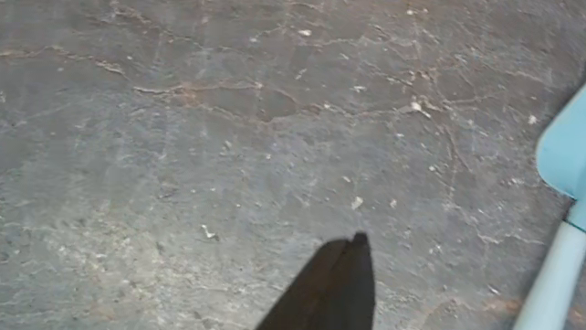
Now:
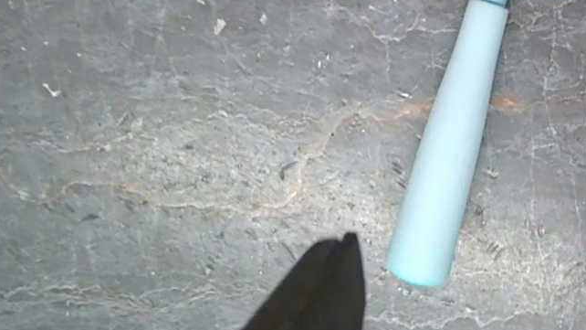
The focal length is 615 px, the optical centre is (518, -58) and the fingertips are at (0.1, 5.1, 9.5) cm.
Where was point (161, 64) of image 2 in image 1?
[302, 226]
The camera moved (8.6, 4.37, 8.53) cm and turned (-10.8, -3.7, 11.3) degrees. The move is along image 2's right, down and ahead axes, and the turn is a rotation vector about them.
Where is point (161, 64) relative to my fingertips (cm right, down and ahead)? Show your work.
In image 1: (302, 226)
Lens distortion: small
Without the rotation = (302, 226) rotated by (10.8, 3.7, -11.3) degrees = (402, 121)
Shift in x = 402 - 161 = 241 px
Pixels from centre = 402 - 518 = -116 px
Depth = (focal length × move right - pixels from centre × move ahead) / shift = (615 × 8.6 - (-116) × 8.53) / 241 = (5289 - (-989.48)) / 241 = 6278.48 / 241 = 26.1 cm
Right of the camera ≈ -15.2 cm
Down from the camera ≈ 4.9 cm
From the fingertips = (right, down, depth) - fingertips = (-15.2, 4.9, 26.1) - (0.1, 5.1, 9.5) = (-15.3, -0.2, 16.6) cm
Is that point where the fingertips would close? no
